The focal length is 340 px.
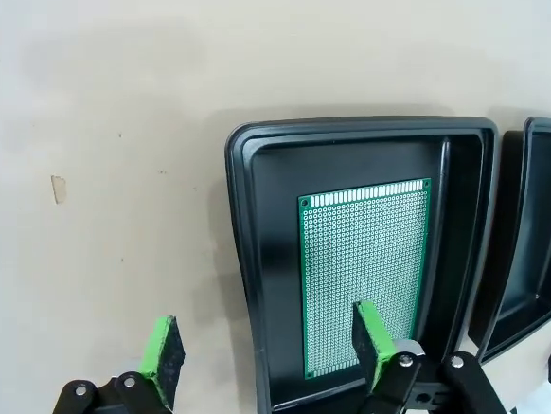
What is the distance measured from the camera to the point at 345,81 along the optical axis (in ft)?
0.486

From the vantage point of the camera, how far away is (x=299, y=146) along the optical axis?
14.6 centimetres

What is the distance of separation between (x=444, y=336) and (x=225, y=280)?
0.149m

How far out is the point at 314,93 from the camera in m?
0.145

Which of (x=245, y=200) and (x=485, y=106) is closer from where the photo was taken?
(x=245, y=200)

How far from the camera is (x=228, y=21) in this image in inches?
4.95

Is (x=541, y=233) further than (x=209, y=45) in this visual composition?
Yes

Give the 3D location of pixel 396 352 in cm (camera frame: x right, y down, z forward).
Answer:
(3.9, 4.7, 10.0)

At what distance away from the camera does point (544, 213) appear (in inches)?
8.96

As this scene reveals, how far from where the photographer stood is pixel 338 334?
0.614ft

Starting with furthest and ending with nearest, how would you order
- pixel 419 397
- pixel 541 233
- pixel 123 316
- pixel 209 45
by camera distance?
pixel 541 233
pixel 123 316
pixel 209 45
pixel 419 397

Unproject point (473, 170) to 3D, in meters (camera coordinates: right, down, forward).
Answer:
(0.103, -0.020, 0.157)

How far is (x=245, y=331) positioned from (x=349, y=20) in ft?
0.530

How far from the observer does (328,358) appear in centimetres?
19.1

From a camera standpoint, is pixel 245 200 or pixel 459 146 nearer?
pixel 245 200

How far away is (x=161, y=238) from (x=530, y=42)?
0.273 meters

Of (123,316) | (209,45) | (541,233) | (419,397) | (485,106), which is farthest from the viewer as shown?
(541,233)

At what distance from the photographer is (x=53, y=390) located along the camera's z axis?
0.145 meters

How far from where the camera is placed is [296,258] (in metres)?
0.163

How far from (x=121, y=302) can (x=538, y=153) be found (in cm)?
29.2

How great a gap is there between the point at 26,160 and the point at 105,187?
0.124 feet

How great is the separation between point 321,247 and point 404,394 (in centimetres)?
9.2

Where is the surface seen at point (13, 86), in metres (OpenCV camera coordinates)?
(-0.107, -0.050, 0.105)
